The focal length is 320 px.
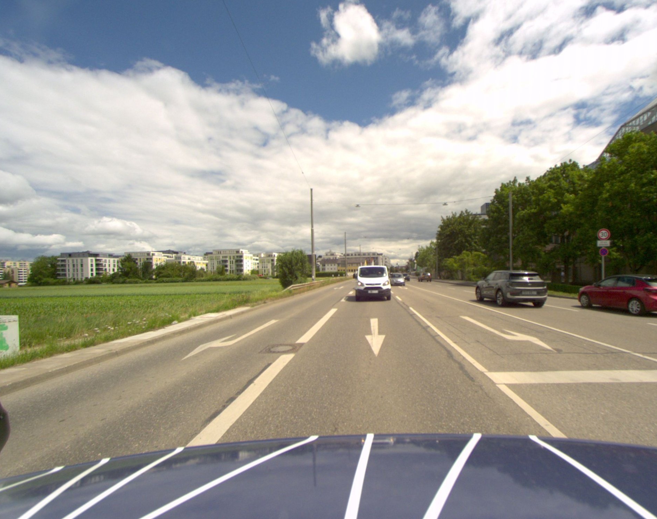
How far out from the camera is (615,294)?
410 inches

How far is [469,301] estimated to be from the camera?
1627 cm

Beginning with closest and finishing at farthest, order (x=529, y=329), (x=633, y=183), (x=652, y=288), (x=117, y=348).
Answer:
(x=117, y=348) < (x=529, y=329) < (x=652, y=288) < (x=633, y=183)

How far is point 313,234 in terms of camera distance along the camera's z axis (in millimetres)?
35262

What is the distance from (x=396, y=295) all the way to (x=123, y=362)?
55.8ft

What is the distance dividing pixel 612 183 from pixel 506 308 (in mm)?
16723

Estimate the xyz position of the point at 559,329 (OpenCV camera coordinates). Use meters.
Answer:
(6.48, 1.94, 7.97)

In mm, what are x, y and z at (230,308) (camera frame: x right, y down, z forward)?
(-3940, 2056, 13831)

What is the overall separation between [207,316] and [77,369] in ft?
21.6

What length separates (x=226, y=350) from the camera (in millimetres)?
7299

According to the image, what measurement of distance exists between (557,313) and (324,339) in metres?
9.15

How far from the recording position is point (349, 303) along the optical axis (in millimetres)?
17302

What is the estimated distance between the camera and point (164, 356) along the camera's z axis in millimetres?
7096

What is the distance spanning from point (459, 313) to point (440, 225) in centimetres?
5825

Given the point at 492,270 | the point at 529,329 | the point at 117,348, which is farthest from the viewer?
the point at 492,270

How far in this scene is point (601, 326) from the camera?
27.2ft

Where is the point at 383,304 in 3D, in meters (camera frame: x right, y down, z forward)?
(2.85, 2.31, 15.71)

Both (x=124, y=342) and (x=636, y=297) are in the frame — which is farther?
(x=636, y=297)

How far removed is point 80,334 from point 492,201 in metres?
39.3

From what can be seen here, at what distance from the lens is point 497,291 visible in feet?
42.9

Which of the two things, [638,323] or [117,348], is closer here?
[117,348]

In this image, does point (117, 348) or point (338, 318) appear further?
point (338, 318)

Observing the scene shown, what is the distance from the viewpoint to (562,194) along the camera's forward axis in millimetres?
26075
